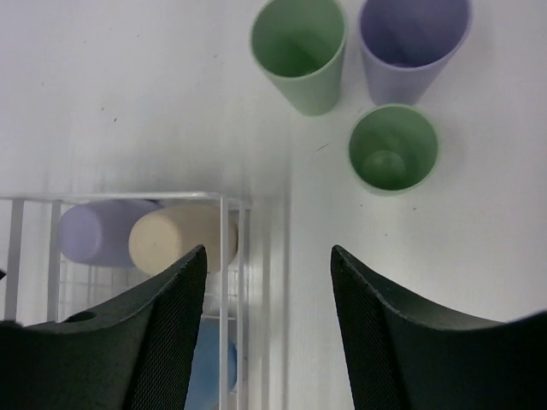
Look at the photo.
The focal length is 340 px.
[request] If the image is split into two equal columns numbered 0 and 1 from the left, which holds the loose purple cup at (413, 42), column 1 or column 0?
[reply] column 1
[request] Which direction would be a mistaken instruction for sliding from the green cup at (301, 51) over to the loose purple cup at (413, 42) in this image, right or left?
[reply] left
